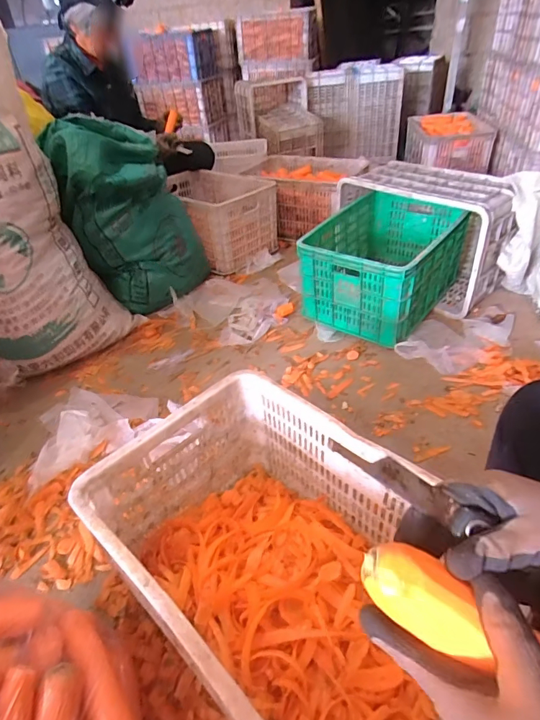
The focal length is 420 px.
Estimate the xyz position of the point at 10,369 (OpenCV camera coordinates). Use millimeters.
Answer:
(-706, 24, 1144)

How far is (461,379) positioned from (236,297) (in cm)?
75.3

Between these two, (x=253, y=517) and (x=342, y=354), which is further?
(x=342, y=354)

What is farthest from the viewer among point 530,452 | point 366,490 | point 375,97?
point 375,97

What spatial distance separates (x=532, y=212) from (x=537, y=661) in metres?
1.235

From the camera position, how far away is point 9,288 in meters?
1.035

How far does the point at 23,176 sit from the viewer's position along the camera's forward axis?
3.329 feet

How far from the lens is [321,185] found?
167.3 centimetres

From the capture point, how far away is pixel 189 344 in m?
1.302

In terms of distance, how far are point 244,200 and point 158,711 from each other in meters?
1.477

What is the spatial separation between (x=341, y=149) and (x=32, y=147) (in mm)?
1930

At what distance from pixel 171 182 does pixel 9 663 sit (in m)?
1.808

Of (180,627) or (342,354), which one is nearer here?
(180,627)

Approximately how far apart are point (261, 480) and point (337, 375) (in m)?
0.373

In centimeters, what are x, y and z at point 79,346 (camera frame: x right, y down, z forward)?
(-54.5, -4.0, 120.7)

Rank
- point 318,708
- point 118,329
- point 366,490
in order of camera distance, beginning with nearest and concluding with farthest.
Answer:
point 318,708, point 366,490, point 118,329

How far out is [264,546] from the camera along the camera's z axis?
28.35 inches

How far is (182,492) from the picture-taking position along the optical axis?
0.772 metres

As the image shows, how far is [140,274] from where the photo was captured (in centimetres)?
134.0

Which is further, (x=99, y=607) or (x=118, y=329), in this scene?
(x=118, y=329)

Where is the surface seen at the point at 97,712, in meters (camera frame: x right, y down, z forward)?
(-0.206, 0.421, 0.503)

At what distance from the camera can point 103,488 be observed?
62.9 centimetres

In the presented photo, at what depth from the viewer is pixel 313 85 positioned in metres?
2.461
